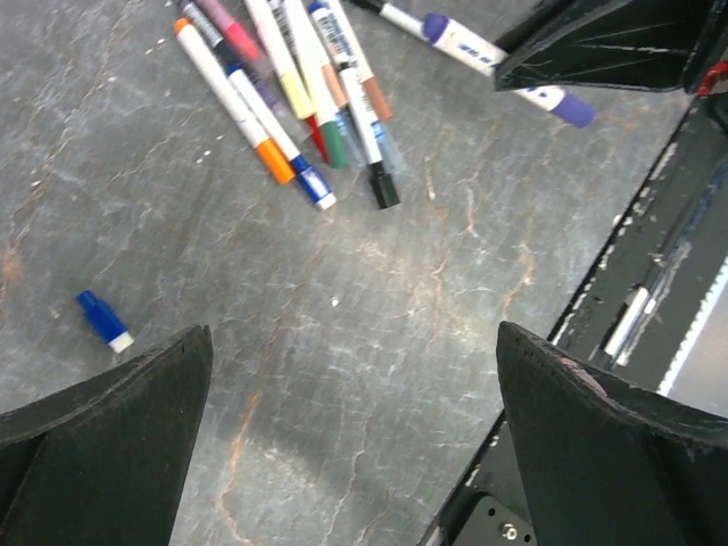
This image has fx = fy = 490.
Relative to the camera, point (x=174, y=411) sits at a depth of 11.7 centimeters.
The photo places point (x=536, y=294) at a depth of 40.1 centimeters.
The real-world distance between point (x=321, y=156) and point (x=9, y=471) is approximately 30.6 centimeters.
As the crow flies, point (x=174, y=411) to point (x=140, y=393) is 2.1 centimeters.
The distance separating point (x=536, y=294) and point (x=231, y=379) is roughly 24.6 centimeters.
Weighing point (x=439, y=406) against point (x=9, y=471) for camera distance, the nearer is point (x=9, y=471).
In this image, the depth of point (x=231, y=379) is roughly 32.2 centimeters.
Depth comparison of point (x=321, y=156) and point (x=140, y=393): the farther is point (x=321, y=156).
